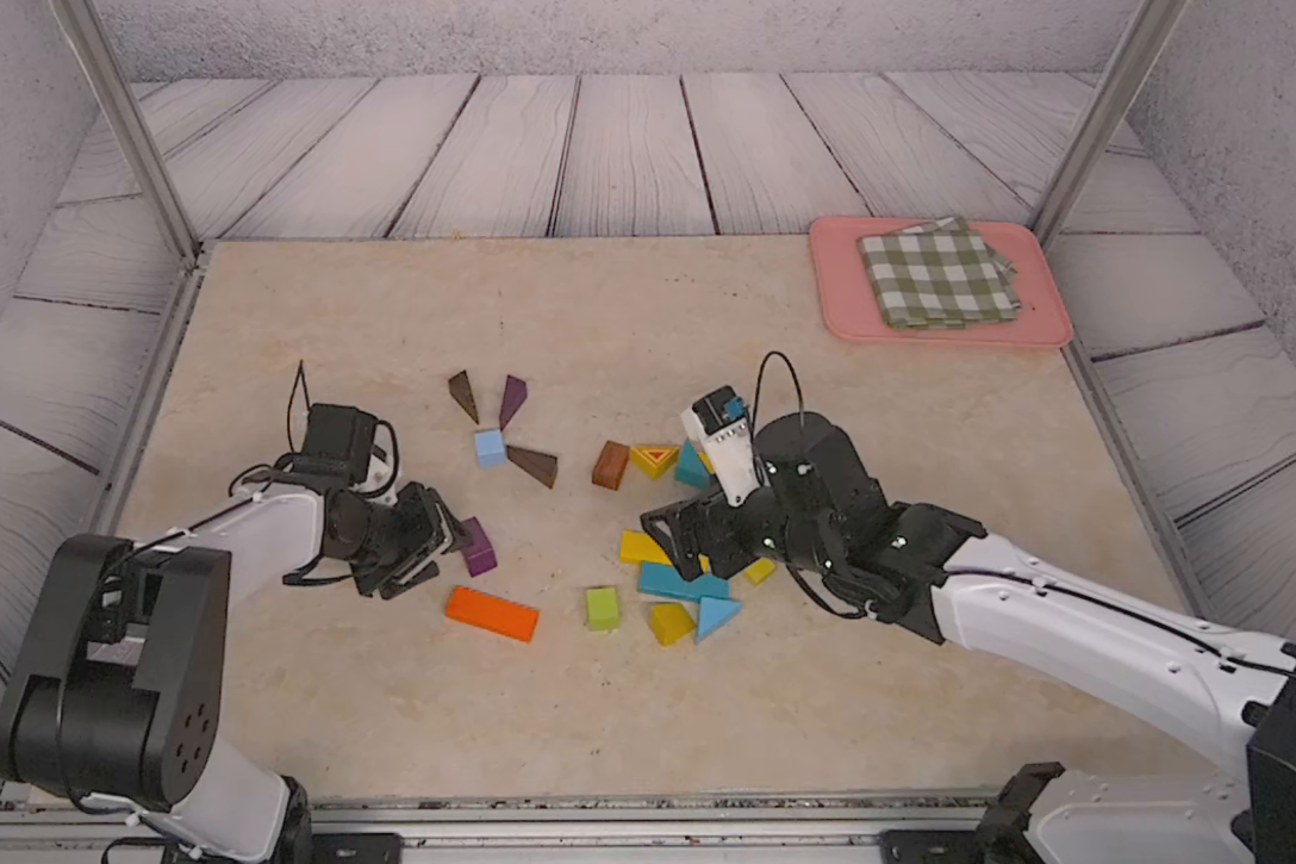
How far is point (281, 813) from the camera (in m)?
0.643
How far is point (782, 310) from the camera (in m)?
1.159
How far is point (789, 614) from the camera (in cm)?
90.0
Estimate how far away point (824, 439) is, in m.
0.634
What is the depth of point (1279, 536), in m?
0.862
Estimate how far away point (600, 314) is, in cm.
116.7
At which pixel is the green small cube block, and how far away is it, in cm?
(603, 607), 88.0 cm
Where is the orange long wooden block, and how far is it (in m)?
(474, 609), 0.913 m
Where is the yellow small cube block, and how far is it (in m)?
(671, 623), 0.874 m
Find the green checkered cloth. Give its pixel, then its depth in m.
(934, 273), 1.180 m
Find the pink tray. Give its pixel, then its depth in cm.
(842, 274), 119.9 cm
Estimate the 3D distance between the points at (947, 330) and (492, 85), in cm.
64.2
